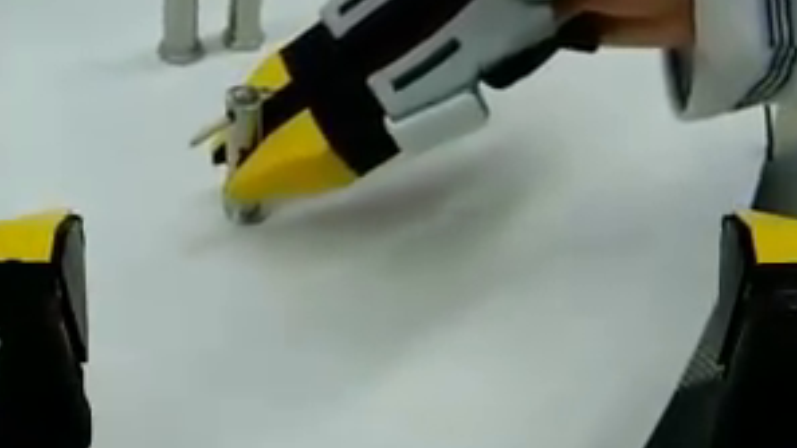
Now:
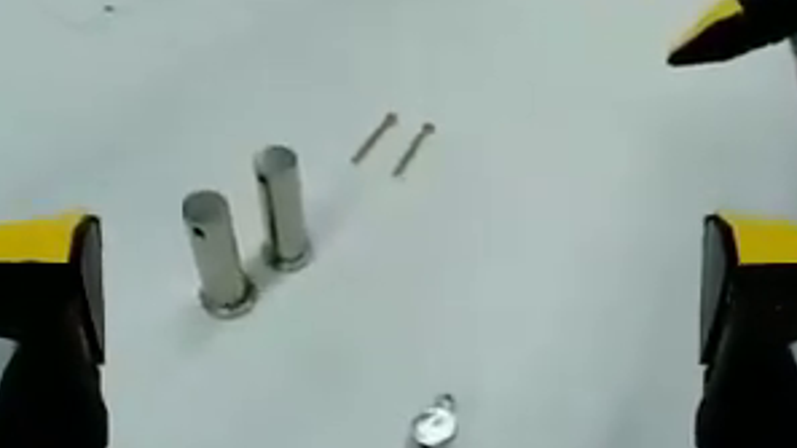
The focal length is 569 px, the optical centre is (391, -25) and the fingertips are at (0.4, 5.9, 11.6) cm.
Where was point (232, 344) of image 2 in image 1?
[172, 85]
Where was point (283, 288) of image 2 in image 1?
[227, 58]
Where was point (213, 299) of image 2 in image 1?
[168, 48]
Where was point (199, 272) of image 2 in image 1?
[163, 24]
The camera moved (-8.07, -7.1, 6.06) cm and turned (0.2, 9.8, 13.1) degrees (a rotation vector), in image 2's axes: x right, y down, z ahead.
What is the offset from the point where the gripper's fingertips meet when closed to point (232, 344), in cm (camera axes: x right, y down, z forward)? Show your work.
Same point in image 1: (172, 85)
Lens distortion: too large to triangulate
Depth ~ 20.1 cm
Right of the camera ~ -6.9 cm
Down from the camera ~ 16.0 cm
From the fingertips = (right, down, depth) - fingertips = (-6.9, 16.0, 20.1) - (0.4, 5.9, 11.6) = (-7.3, 10.1, 8.5) cm
If I closed now, would that point be between the fingertips? no
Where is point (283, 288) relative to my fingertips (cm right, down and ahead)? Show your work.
Same point in image 1: (227, 58)
Lens distortion: too large to triangulate
Depth ~ 23.3 cm
Right of the camera ~ -5.1 cm
Down from the camera ~ 14.6 cm
From the fingertips = (right, down, depth) - fingertips = (-5.1, 14.6, 23.3) - (0.4, 5.9, 11.6) = (-5.5, 8.7, 11.7) cm
If I closed now, would that point be between the fingertips? no
